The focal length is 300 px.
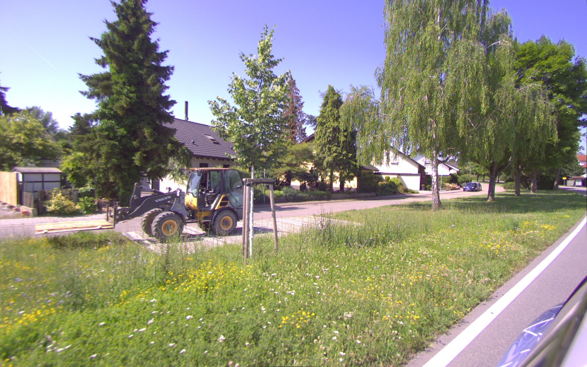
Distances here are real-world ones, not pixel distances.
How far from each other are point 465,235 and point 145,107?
1788 centimetres

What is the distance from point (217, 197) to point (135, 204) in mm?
2790

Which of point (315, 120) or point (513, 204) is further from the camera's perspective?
point (315, 120)

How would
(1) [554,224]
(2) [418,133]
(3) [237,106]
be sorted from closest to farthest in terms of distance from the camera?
(3) [237,106]
(1) [554,224]
(2) [418,133]

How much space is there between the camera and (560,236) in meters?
8.30

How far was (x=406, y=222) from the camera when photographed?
24.7 ft

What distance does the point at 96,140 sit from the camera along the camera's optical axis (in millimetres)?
17180

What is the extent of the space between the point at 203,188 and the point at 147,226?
2.36m

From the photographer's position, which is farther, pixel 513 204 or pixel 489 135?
pixel 513 204

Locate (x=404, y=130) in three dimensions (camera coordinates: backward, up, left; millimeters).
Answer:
(-18313, 2889, -6942)

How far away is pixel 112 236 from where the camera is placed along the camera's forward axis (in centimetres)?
1025

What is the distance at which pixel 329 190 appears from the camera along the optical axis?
1327 inches

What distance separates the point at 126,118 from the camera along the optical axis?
17.8m

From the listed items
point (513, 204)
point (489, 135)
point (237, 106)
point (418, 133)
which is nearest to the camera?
point (237, 106)

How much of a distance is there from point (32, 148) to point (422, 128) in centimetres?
2781

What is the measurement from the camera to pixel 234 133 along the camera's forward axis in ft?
19.8

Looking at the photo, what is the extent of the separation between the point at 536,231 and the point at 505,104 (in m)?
11.6

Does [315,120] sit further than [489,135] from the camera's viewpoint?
Yes

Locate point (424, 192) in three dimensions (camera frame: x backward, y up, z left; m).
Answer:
(-42.67, -1.65, -19.00)

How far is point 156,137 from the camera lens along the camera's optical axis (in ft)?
60.9

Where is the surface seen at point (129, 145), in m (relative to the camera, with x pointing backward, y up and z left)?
(-17.69, 1.93, 9.35)

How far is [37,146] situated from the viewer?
21.6 meters

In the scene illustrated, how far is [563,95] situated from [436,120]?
11970 millimetres
